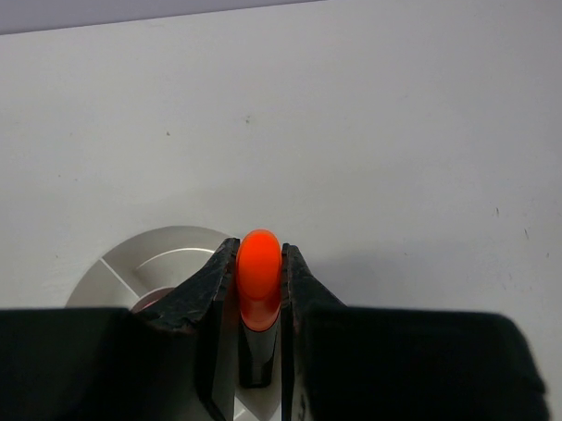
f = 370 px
Which of these two is further from the camera: the spot at pixel (509, 261), the spot at pixel (530, 36)?
The spot at pixel (530, 36).

Which of these two is further from the camera: the spot at pixel (539, 60), the spot at pixel (233, 271)?
The spot at pixel (539, 60).

Which of these two is further from the camera: the spot at pixel (170, 215), the spot at pixel (485, 113)?
The spot at pixel (485, 113).

What is the true 3D distance from the spot at pixel (233, 271) to the spot at pixel (485, 113)? A rough figure will do.
About 42 centimetres.

Checking: how far is the spot at pixel (69, 159) from my camera right now? A rough figure will do.
About 34 centimetres.

